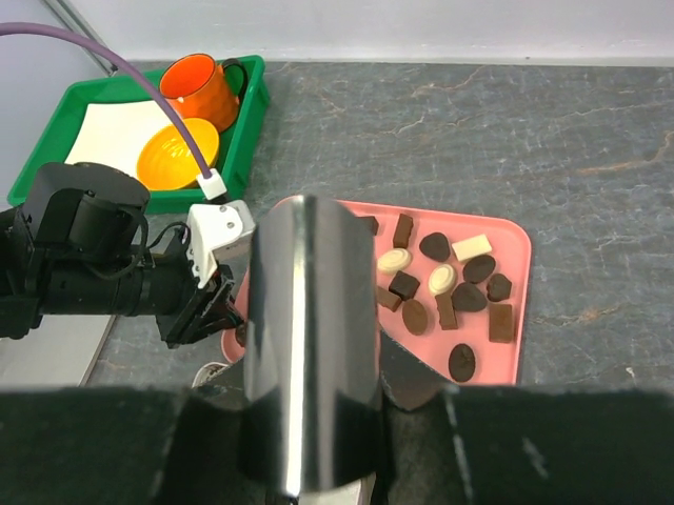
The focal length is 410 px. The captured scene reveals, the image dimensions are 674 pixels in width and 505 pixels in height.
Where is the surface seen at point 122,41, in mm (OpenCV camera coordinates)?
(-413, -412, 791)

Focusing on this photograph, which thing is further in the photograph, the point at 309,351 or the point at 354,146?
the point at 354,146

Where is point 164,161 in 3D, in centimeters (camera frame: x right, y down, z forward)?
(-24.4, -13.1, 58.6)

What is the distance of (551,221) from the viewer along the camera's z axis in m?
0.439

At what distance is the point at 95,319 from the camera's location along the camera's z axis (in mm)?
536

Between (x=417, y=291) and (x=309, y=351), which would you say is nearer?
(x=309, y=351)

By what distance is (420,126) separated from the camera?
541mm

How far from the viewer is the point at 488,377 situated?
1.266 ft

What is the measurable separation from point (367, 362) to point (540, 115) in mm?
527

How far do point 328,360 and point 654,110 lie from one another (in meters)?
0.566

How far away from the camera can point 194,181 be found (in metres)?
0.534

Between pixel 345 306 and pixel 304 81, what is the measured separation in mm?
629

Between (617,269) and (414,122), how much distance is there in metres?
0.296

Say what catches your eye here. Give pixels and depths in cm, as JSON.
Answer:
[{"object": "tray", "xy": [506, 247], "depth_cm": 43.5}]

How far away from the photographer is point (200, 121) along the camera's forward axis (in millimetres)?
576

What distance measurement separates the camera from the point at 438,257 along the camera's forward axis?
437 millimetres

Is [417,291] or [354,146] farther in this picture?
[354,146]

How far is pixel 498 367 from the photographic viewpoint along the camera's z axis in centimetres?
38.7
